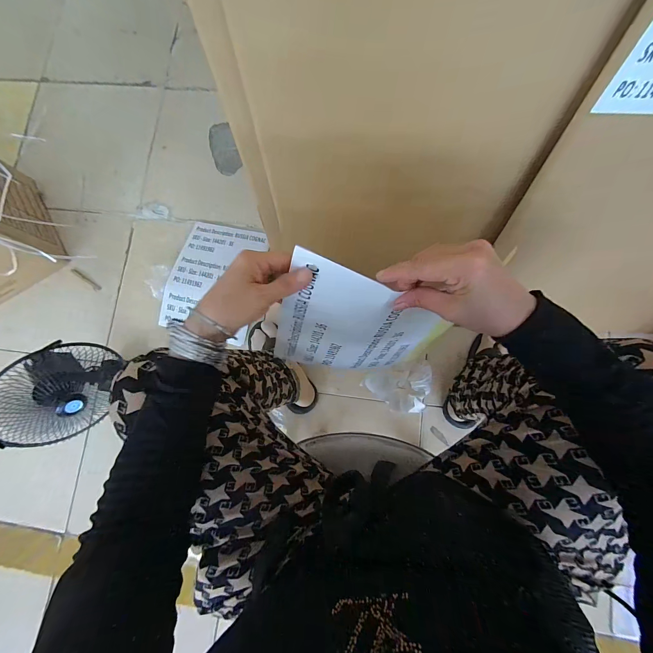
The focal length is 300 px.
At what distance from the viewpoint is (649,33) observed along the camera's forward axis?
0.26 metres

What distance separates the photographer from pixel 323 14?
52.6 cm

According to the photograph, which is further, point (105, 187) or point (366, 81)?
point (105, 187)

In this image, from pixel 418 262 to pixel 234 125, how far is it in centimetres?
32.8

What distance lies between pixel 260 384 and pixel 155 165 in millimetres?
762

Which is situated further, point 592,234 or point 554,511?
point 592,234

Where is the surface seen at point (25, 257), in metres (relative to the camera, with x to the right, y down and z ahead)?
(-0.744, -0.171, 0.750)

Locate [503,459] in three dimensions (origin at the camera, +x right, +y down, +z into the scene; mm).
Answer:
(206, 156, 354)

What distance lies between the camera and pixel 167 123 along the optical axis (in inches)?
33.70

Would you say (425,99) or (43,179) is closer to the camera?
(425,99)

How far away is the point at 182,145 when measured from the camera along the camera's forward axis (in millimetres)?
847

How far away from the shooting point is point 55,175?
849 millimetres

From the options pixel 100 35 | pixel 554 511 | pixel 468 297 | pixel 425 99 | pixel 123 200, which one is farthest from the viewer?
pixel 100 35

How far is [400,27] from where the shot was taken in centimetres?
53.0

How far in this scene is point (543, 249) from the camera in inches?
40.51

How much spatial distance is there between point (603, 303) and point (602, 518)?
0.80 m

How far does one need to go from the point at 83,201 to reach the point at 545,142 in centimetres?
105.3

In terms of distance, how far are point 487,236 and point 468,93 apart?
262mm

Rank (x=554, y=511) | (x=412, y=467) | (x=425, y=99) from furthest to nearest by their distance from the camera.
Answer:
(x=425, y=99) > (x=412, y=467) > (x=554, y=511)

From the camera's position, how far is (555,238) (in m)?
0.98

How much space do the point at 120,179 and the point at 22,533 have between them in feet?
3.17

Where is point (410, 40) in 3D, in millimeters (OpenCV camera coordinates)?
(148, -504, 534)

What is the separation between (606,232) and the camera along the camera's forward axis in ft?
2.75
